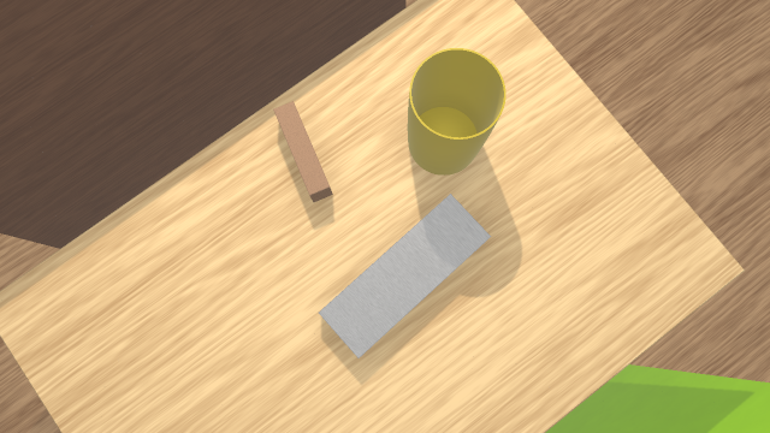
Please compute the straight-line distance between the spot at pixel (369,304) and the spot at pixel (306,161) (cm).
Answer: 21.8
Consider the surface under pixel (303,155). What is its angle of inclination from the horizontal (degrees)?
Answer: 0
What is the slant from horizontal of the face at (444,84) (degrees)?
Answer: 88
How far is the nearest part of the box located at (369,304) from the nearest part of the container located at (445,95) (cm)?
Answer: 3.4
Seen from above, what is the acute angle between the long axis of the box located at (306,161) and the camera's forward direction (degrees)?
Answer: 23
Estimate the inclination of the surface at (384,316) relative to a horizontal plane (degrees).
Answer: 0
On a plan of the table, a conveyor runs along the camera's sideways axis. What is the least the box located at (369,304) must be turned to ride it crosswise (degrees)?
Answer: 48
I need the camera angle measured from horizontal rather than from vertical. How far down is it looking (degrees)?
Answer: 80
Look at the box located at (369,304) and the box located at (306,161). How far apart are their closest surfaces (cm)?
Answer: 11.8
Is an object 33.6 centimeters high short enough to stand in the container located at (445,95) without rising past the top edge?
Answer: No
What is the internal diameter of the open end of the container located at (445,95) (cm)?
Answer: 11.0
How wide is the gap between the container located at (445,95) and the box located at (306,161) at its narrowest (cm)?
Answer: 12.7
